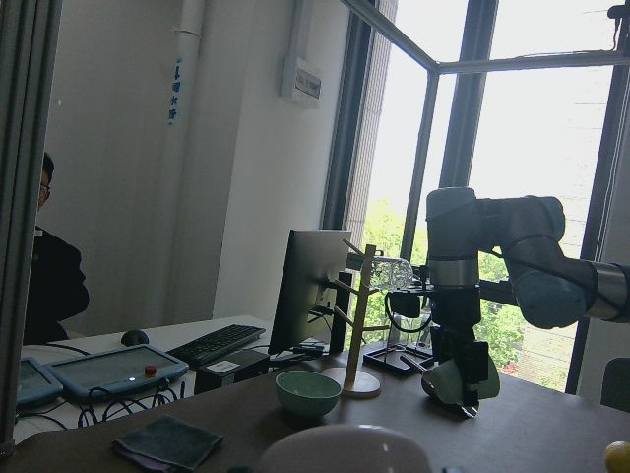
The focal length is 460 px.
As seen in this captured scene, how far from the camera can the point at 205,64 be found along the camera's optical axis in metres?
2.57

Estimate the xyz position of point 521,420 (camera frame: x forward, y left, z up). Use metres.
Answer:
(1.029, -0.463, -0.408)

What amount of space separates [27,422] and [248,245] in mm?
1812

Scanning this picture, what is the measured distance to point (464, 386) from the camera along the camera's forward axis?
0.68 metres

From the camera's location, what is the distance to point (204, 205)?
256.9 centimetres

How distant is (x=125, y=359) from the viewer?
4.044 ft

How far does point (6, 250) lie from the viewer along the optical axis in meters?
0.59

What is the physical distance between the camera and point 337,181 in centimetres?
324.1

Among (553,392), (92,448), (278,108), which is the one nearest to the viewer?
(92,448)

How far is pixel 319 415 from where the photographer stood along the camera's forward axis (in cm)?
87.3

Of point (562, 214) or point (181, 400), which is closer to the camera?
point (562, 214)

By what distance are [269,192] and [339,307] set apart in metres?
1.54

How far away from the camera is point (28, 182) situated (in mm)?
599

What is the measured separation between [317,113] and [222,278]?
1270mm

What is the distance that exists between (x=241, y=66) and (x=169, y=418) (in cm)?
208.3

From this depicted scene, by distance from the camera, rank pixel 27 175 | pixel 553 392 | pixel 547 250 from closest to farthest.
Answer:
pixel 27 175
pixel 547 250
pixel 553 392

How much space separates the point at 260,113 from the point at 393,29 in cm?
147.4

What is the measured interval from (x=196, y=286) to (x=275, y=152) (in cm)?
91.4

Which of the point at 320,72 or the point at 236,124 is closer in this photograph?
the point at 236,124

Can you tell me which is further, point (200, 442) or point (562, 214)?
point (200, 442)

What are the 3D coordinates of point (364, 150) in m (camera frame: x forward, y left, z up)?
(3.307, -0.355, 0.642)

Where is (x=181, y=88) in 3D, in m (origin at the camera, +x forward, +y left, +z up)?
(2.556, 0.747, 0.842)

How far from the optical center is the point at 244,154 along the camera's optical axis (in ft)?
8.35
